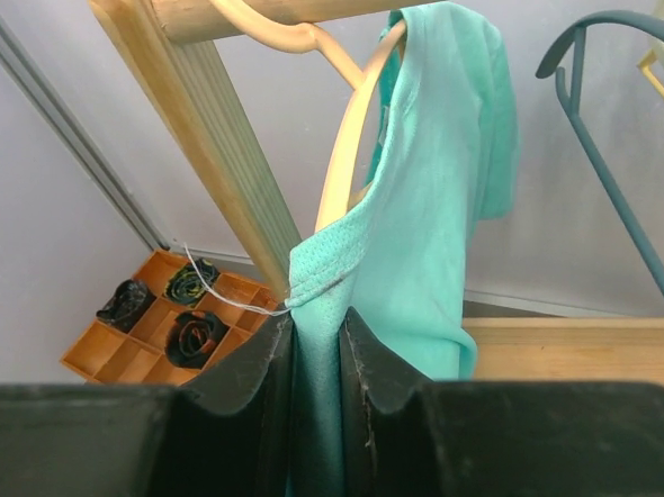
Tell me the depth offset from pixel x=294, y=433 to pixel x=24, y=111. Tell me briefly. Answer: 53.8 cm.
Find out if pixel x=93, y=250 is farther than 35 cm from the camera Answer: Yes.
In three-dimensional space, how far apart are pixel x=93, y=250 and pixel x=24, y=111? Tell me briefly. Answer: Looks like 25.3 cm.
